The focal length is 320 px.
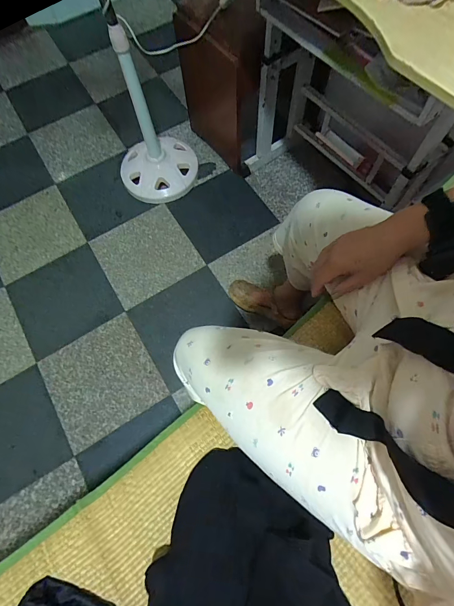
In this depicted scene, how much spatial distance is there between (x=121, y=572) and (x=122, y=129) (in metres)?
1.353

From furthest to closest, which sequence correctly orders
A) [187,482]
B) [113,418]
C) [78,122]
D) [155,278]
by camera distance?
[78,122], [155,278], [113,418], [187,482]

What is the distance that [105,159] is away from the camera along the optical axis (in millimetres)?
1231

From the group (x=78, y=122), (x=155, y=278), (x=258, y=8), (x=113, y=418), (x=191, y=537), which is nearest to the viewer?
(x=191, y=537)

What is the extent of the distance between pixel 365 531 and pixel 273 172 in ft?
3.844

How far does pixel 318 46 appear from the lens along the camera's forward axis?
1.944 ft

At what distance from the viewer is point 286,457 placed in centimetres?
35.2

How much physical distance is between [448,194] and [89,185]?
45.36 inches

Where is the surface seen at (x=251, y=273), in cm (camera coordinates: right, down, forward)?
(8.2, -9.7, 106.0)

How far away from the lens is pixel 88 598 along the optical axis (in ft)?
1.264

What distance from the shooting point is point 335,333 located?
1.638 feet

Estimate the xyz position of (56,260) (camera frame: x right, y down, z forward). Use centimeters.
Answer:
(-58.2, -14.3, 108.6)

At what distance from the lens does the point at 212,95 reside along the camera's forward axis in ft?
3.302

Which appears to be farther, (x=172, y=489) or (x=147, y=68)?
(x=147, y=68)

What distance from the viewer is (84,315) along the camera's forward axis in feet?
3.323

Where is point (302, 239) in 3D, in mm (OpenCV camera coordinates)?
(135, -114, 571)

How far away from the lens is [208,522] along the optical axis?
39.6 cm

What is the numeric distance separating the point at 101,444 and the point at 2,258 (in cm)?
72.8

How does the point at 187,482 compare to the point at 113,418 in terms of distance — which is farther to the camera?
the point at 113,418

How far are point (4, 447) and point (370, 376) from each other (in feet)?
3.224

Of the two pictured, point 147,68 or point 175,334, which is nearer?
point 175,334

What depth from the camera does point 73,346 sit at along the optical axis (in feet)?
3.229

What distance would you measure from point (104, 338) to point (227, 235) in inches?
20.83
